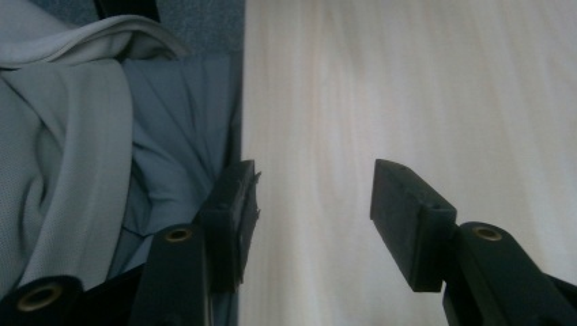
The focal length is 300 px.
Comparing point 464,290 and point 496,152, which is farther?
point 496,152

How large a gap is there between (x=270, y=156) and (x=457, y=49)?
0.574ft

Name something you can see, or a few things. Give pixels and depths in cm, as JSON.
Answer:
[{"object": "grey garment", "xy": [82, 136], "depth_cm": 20.6}]

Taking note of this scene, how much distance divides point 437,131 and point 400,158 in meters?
0.036

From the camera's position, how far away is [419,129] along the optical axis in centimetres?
21.0

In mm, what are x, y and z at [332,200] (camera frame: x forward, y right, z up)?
(189, 29, -24)

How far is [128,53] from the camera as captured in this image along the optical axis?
321 mm

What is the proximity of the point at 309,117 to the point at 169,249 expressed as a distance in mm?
158

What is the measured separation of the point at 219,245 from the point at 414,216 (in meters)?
0.049

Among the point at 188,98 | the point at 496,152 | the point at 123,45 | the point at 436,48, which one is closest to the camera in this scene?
the point at 496,152

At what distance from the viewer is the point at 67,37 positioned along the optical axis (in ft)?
0.866

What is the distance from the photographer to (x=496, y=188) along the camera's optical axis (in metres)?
0.199

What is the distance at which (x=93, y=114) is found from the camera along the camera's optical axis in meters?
0.219

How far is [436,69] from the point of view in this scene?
0.227m

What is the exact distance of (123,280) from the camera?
64 mm

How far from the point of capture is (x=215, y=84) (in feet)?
0.882

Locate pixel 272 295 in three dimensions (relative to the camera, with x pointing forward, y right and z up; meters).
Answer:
(0.170, -0.009, -0.076)

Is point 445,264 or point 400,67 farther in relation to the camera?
point 400,67
